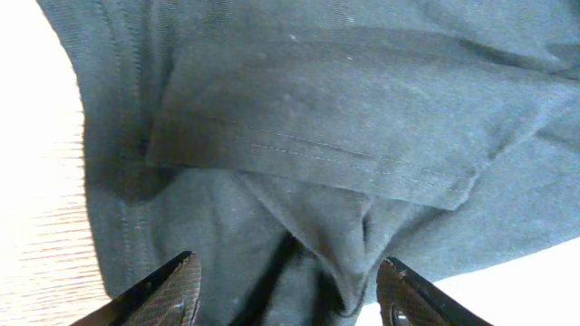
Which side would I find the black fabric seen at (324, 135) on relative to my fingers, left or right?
Right.

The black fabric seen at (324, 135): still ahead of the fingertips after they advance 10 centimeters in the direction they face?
No.

